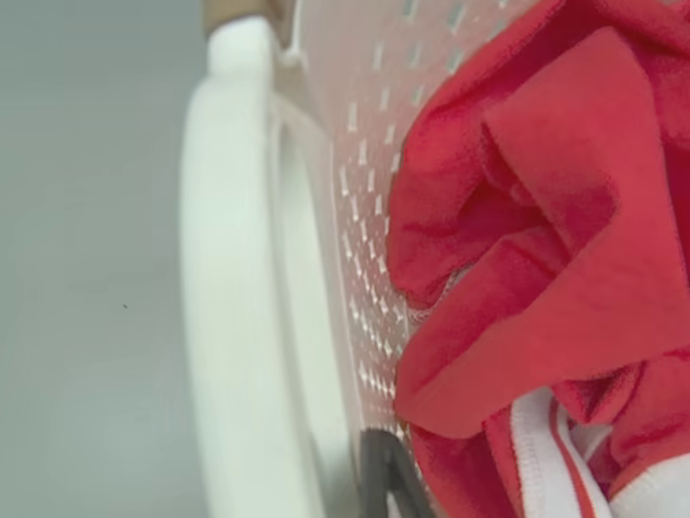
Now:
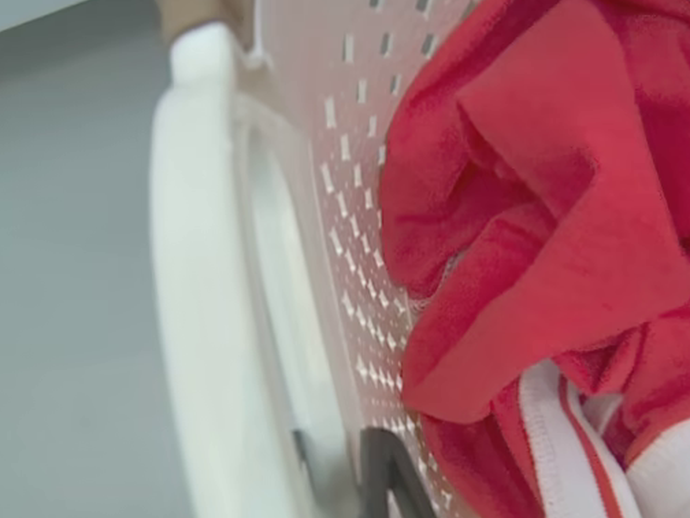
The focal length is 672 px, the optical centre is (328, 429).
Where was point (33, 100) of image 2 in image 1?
out of view
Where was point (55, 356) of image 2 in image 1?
out of view
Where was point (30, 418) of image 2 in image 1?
out of view
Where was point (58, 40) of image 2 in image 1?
out of view
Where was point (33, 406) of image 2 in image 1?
out of view
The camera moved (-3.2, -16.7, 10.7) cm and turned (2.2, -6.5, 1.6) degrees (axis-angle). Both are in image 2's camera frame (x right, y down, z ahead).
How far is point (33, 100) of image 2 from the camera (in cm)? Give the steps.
In image 1: out of view, so can't triangulate
Depth ≈ 26.7 cm
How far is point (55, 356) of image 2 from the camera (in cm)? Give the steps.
In image 1: out of view, so can't triangulate
Depth ≈ 27.2 cm
